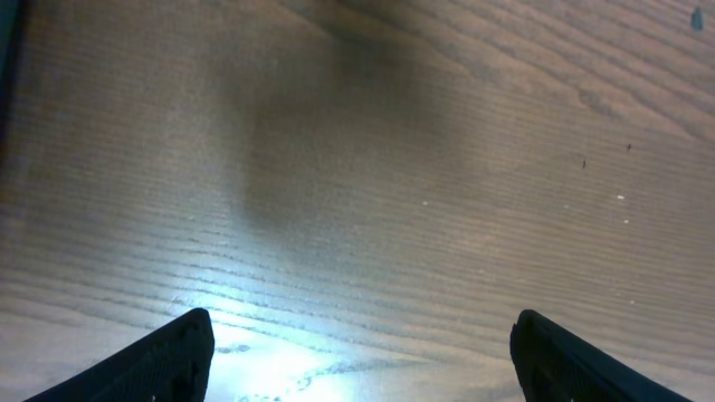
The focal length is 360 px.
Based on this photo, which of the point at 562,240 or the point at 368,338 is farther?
the point at 562,240

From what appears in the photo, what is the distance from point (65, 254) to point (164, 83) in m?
0.102

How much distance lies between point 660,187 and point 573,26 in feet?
0.431

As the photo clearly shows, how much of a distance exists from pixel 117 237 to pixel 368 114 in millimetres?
152

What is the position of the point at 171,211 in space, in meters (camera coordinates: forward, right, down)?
(0.194, -0.101, 0.005)

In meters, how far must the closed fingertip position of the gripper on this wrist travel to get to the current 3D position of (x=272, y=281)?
0.122

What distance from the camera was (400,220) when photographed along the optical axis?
22.0 centimetres

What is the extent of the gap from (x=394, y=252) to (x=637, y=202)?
7.15 inches

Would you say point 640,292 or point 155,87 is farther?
point 640,292

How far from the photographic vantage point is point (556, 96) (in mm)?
239

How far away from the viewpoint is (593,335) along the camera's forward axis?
0.826 ft

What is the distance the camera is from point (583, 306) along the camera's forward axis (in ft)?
0.817

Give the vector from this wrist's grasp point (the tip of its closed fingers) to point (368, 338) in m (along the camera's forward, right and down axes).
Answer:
(0.124, 0.006, 0.049)

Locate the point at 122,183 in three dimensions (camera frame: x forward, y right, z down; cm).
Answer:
(18.9, -12.5, -0.9)

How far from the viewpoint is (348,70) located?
0.211 meters

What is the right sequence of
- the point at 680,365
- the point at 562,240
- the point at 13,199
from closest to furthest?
the point at 13,199, the point at 562,240, the point at 680,365

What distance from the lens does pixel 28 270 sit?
18.2cm

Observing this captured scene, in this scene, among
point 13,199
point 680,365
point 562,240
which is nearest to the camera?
point 13,199

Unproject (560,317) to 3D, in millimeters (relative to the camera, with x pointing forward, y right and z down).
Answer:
(245, 137, 79)

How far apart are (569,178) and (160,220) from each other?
0.254 metres

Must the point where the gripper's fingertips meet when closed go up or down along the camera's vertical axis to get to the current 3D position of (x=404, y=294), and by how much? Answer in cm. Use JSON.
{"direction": "down", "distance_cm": 2.3}

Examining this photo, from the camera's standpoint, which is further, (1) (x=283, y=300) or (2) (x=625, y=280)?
(2) (x=625, y=280)

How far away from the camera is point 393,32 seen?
0.215 m

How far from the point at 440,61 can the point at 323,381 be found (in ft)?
0.673

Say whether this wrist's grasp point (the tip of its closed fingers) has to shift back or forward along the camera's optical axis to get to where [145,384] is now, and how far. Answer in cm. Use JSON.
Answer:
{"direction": "back", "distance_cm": 2.4}

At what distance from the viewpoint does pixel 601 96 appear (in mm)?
246

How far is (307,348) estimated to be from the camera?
8.34 inches
